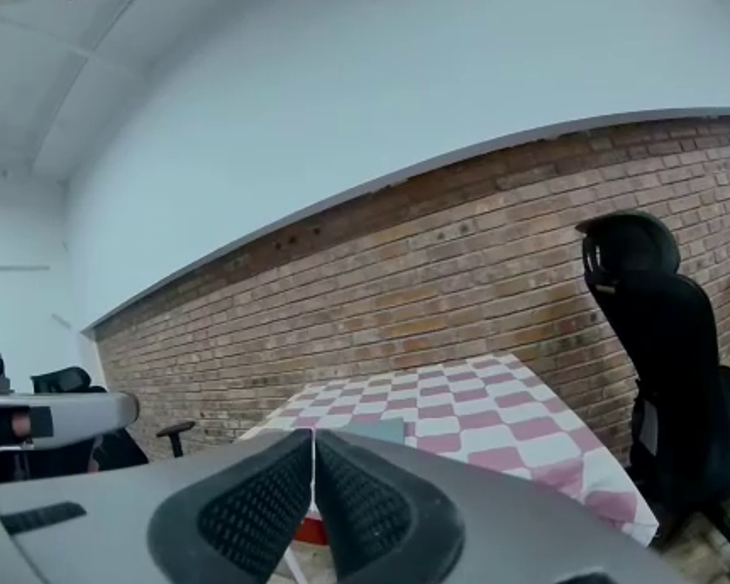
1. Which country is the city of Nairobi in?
Kenya
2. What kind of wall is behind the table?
The wall is brick on its lower part, with a plain pale section above.
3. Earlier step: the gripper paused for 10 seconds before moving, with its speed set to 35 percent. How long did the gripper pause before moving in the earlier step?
The gripper paused for 10 seconds.
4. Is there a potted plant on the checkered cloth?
No, there isn't.
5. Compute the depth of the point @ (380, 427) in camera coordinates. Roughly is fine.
approx. 0.55 m
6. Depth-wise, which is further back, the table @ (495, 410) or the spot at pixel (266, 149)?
the spot at pixel (266, 149)
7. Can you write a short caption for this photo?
A gripper faces a table with a pink and white checkered cloth, with a black office chair off to the right.
